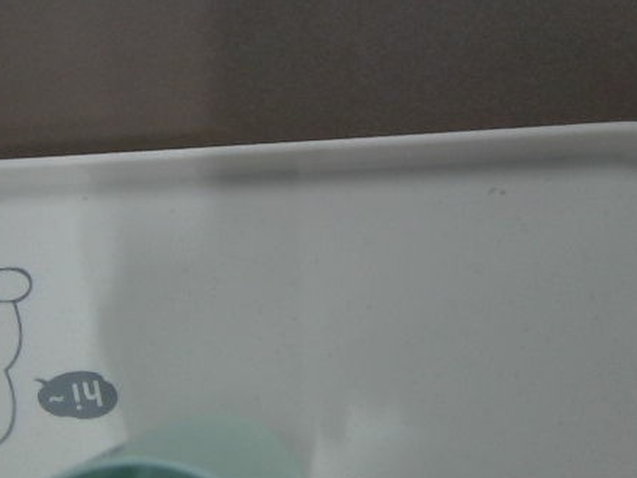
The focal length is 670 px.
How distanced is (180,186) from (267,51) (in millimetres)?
52

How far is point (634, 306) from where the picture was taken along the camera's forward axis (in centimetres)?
20.9

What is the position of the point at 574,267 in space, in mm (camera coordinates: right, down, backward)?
(77, 8, -210)

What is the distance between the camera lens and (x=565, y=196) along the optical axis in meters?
0.21

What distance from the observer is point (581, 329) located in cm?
21.1

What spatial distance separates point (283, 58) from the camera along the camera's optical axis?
0.22 meters

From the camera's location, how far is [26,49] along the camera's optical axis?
0.729ft

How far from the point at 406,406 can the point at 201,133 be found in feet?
0.36

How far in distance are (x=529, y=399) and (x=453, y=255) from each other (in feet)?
0.16

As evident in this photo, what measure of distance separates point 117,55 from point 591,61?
0.15 meters

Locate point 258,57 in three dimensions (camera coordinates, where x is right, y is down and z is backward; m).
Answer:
(-0.020, -0.059, -0.216)

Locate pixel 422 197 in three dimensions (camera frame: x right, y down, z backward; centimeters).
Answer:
(3.2, -1.3, -21.2)

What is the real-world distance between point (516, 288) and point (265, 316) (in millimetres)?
79

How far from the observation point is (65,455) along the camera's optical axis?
0.740 ft

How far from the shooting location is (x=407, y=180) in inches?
8.33

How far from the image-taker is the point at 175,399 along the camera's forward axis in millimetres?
221

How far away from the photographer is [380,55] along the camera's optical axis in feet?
0.70

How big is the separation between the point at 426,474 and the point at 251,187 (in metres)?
0.11
